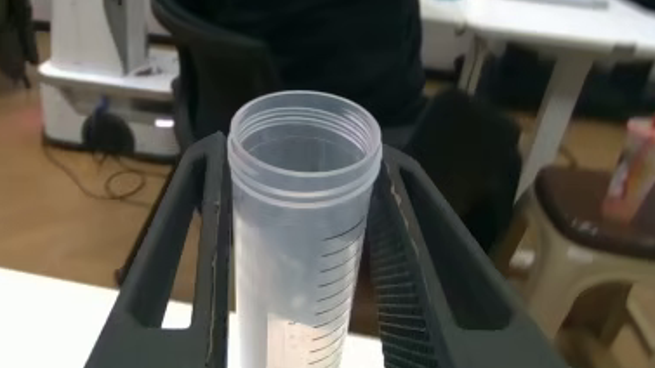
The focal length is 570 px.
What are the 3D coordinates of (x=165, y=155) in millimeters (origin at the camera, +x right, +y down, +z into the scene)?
(-582, -103, 1971)

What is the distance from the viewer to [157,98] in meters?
1.881

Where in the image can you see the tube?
[301, 249]

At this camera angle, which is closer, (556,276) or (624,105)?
(556,276)

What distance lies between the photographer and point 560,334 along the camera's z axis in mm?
1532

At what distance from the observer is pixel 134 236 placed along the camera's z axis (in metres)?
1.612

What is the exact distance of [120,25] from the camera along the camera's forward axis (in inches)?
72.06

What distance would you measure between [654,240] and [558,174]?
0.756 feet

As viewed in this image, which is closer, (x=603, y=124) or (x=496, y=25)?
(x=496, y=25)

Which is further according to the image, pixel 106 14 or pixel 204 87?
pixel 106 14

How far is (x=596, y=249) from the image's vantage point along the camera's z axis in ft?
3.640

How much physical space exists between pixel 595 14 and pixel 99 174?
1.582 m

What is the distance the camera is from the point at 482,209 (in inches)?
51.34

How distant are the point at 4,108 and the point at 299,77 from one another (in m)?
1.885

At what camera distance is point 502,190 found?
4.123 feet

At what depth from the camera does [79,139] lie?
1961mm

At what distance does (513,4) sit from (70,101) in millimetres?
1456

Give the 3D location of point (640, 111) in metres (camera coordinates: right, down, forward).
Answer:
(1.509, -0.352, 2.953)
